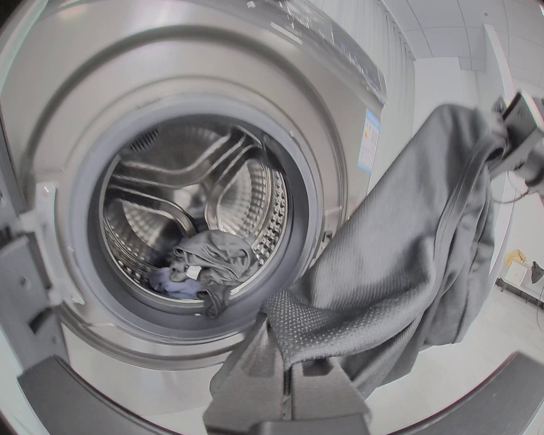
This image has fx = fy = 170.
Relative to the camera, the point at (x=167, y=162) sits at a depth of 372mm.
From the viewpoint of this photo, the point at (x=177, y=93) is 126mm away.
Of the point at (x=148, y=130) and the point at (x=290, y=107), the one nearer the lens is the point at (x=148, y=130).
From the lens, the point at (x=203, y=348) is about 220mm away.
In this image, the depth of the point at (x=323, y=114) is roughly 213mm.
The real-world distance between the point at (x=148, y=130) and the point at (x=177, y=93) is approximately 43mm.
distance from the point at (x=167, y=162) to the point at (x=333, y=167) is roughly 379mm
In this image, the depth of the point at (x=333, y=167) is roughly 258mm.
